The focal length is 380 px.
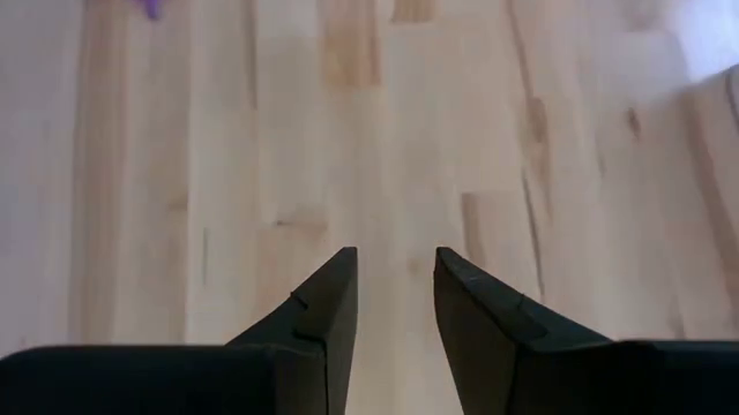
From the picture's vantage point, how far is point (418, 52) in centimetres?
26.6

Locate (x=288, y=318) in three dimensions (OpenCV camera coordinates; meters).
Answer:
(-0.014, 0.020, 0.066)

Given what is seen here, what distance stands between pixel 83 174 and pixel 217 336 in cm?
13.9

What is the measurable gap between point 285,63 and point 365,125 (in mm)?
72

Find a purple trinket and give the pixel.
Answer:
(151, 6)

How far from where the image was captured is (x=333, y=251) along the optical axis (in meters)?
0.24

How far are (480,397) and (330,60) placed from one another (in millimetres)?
240

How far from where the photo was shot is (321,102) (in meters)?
0.26

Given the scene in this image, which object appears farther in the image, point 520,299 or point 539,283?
point 539,283

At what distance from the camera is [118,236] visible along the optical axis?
0.781 ft

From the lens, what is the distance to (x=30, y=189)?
0.797 feet

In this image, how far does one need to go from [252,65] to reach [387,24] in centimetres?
10.0

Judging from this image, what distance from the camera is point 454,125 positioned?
25.6 cm

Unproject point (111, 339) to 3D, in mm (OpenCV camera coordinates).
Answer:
(-155, 81, 226)

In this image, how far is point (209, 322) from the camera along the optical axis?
229 mm

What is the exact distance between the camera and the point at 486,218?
0.801 ft

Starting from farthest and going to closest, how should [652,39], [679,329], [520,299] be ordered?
[652,39] → [679,329] → [520,299]
